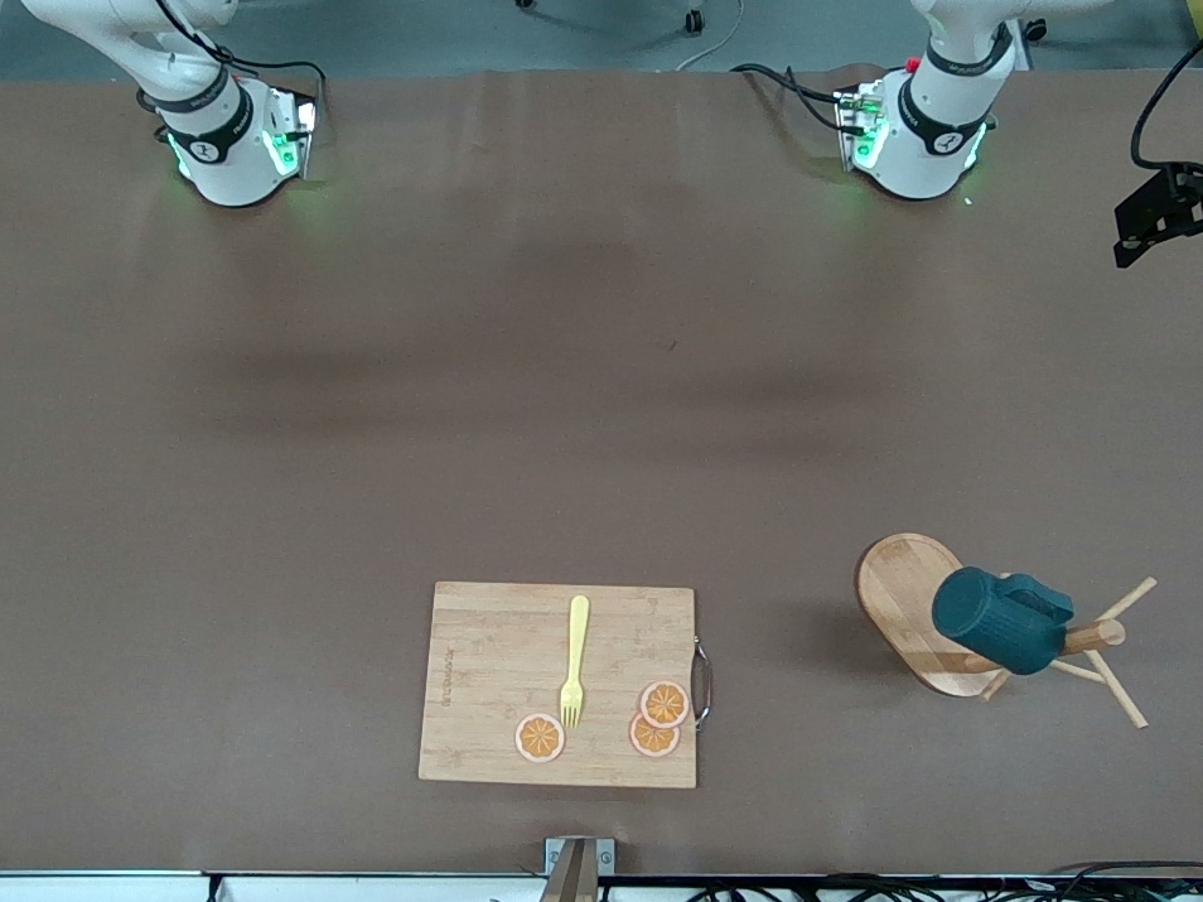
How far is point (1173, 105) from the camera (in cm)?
133.4
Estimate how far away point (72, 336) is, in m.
1.212
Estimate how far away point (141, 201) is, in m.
1.289
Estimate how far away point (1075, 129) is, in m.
1.316
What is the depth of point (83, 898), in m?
0.960
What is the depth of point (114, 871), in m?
0.966
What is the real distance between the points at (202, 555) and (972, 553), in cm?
101.2
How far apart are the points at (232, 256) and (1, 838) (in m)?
0.816
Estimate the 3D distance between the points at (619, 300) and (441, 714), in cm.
62.6
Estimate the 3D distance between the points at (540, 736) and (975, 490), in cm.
65.5
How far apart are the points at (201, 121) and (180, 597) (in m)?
0.646
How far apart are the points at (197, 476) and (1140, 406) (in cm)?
130.4
